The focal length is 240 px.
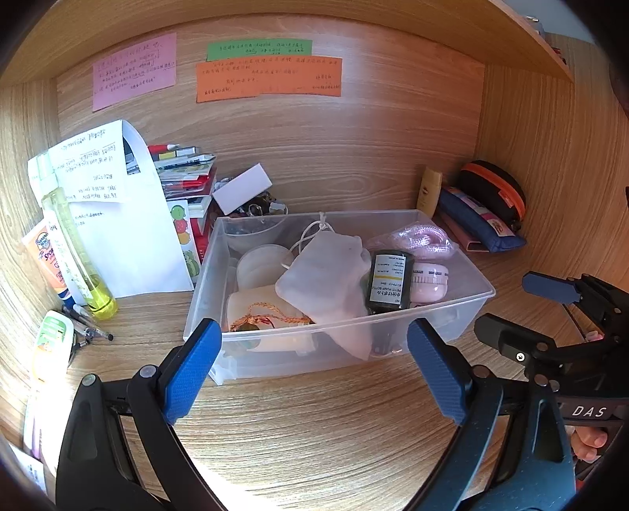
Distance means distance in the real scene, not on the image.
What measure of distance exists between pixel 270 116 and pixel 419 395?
37.9cm

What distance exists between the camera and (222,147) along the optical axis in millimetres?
306

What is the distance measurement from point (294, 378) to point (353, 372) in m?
0.053

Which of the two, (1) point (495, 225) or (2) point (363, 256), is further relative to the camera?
(1) point (495, 225)

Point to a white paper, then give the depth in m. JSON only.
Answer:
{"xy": [118, 219], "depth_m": 0.197}

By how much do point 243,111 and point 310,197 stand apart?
176 millimetres

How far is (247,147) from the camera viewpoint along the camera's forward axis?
1.040ft

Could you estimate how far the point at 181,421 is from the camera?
0.472 feet

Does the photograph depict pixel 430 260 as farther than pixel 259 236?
No

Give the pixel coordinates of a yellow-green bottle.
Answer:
(78, 251)

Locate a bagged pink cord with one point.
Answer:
(416, 240)

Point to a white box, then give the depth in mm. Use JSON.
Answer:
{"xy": [242, 186], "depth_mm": 279}

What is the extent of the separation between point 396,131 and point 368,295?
0.300 meters

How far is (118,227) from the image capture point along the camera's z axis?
0.202 m

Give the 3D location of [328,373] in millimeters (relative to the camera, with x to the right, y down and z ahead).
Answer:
(13, 105, 196)

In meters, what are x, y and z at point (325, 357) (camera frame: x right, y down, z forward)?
(0.008, 0.081, 0.179)

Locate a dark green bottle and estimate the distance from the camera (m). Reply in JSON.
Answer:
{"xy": [389, 281], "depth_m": 0.198}

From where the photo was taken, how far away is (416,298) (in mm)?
224

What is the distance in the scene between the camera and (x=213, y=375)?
16.9 centimetres

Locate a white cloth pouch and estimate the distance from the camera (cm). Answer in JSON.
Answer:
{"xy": [326, 275], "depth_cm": 17.3}

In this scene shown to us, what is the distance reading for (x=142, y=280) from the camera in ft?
0.811

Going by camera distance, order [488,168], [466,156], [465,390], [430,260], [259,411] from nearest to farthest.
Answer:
[465,390]
[259,411]
[430,260]
[488,168]
[466,156]

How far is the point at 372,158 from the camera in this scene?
0.377 metres
